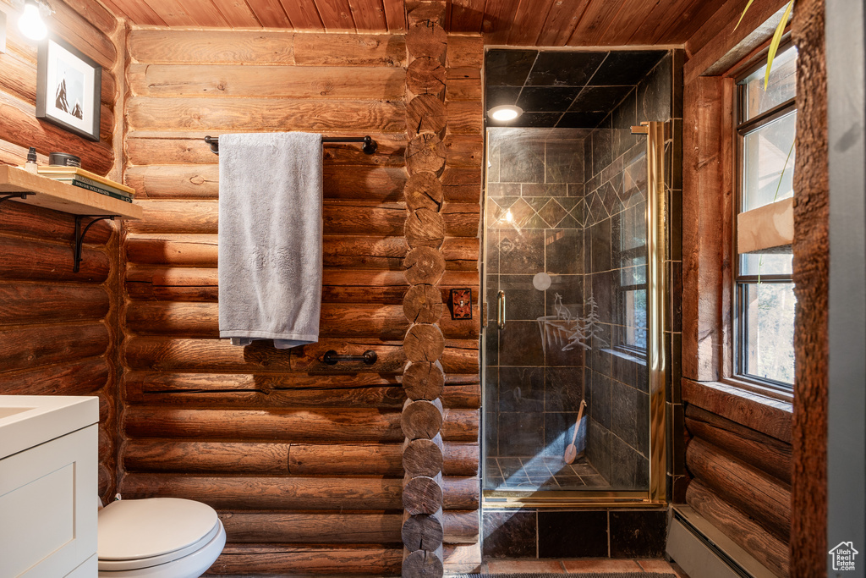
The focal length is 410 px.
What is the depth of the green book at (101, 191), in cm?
159.9
